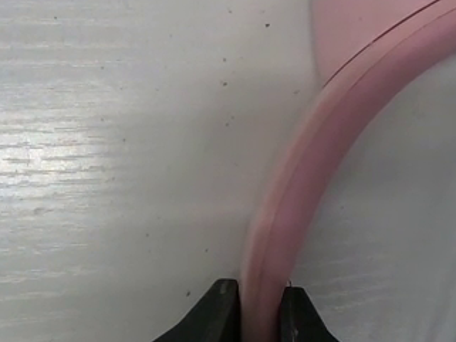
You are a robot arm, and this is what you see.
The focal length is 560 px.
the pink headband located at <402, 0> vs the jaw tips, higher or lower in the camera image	higher
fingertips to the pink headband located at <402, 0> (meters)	0.081
